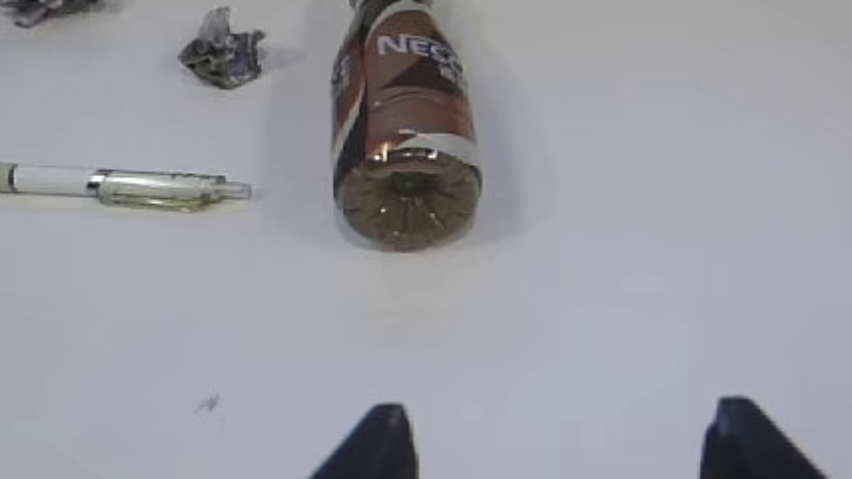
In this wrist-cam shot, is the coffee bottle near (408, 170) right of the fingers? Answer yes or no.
No
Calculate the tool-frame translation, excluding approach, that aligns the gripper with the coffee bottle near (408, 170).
Left: 51 mm, down: 60 mm
